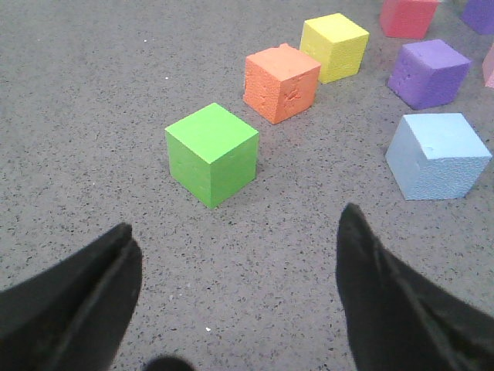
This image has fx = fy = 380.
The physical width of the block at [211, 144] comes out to 0.089 m.
